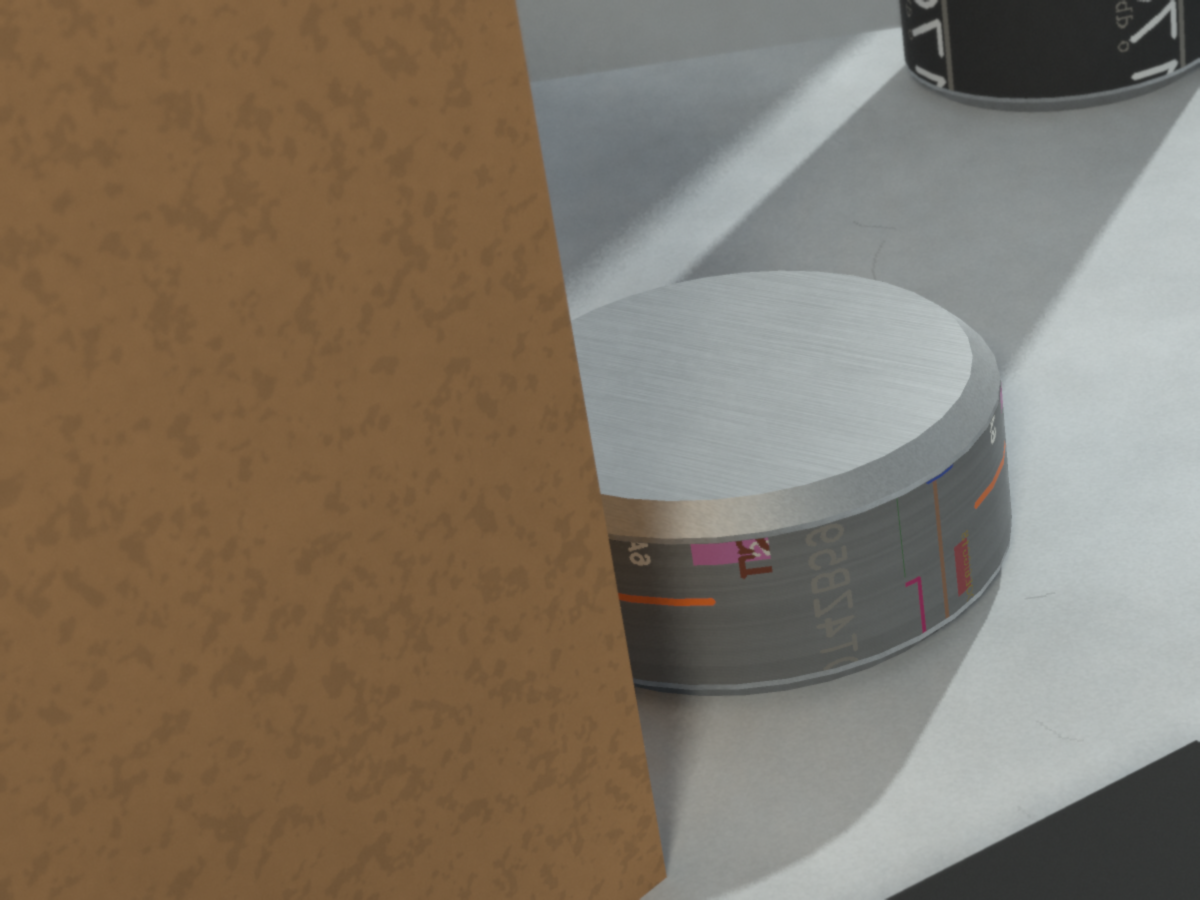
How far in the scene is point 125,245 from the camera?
0.245m

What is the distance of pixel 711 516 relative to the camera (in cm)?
35.4

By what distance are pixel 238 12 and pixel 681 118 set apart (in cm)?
34.4

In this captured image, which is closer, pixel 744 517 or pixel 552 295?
pixel 552 295

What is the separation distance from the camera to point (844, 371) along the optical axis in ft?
1.258

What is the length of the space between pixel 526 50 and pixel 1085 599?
47.8 cm

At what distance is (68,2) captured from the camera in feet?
0.765

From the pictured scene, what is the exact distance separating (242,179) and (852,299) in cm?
17.1

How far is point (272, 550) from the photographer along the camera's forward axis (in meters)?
0.269

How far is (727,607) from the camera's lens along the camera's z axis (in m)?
0.359

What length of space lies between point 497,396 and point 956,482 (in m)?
0.101

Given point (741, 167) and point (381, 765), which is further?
point (741, 167)

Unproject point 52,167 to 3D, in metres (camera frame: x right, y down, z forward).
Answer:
(-0.053, -0.028, 0.237)

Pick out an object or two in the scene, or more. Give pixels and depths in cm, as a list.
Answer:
- can [791,475]: 35.7 cm

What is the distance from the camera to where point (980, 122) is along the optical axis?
21.85 inches

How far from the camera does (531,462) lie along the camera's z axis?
296 millimetres

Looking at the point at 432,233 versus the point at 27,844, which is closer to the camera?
the point at 27,844

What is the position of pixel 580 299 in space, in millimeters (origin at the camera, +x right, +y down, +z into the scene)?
(-4, -31, 504)
